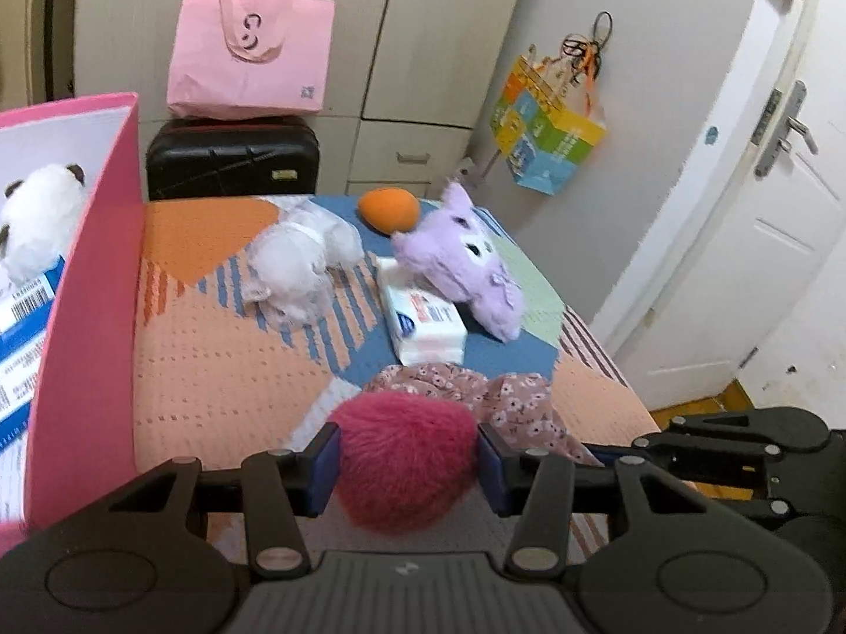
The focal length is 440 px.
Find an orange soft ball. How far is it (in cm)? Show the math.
Position in the image: (389, 209)
Opposite edges: (362, 218), (419, 202)
Apparent size = √((419 − 362)² + (218 − 202)²) = 59 px
Actual size ≈ 5.0 cm
Depth = focal length × actual size ÷ apparent size = 440 × 5.0 ÷ 59 = 37.3 cm
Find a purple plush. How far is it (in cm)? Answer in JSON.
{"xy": [458, 257], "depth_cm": 26.0}
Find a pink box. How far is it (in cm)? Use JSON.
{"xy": [90, 298], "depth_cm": 13.2}
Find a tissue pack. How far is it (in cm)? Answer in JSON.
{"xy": [426, 321], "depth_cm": 26.0}
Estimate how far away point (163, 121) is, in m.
0.790
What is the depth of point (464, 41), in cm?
93.0
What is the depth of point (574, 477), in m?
0.093
